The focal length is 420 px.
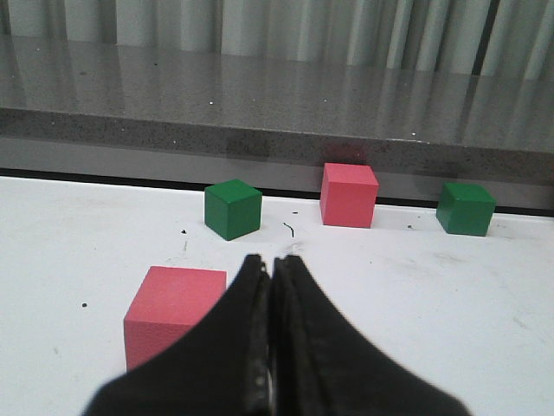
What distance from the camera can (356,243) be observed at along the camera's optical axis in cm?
49.4

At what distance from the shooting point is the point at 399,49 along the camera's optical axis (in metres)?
1.124

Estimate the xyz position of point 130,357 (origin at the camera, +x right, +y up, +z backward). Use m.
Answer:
(-0.099, -0.113, -0.288)

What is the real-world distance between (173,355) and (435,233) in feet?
1.667

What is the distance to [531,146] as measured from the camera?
1.870ft

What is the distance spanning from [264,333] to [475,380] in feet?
1.021

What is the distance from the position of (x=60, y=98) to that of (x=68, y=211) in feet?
0.627

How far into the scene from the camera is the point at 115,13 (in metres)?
1.131

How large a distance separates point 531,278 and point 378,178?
21.0 cm

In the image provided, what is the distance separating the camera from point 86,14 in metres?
1.114

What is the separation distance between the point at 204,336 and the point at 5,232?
1.573 ft

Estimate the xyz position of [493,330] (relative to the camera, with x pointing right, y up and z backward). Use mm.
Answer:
(193, -126, -382)

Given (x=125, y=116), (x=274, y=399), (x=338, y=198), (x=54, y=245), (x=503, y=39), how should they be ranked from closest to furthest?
(x=274, y=399)
(x=54, y=245)
(x=338, y=198)
(x=125, y=116)
(x=503, y=39)

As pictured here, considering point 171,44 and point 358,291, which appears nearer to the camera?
point 358,291

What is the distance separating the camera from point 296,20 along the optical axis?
1.103 meters

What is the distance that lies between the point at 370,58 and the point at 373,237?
778 mm

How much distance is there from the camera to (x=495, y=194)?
1.910 ft

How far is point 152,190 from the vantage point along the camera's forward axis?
582 millimetres

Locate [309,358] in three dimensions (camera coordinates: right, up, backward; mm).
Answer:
(5, -28, -71)

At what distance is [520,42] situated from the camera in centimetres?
112.1

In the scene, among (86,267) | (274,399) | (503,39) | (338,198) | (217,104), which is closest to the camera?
(274,399)

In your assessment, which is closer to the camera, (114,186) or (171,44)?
(114,186)

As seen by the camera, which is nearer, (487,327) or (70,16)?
(487,327)
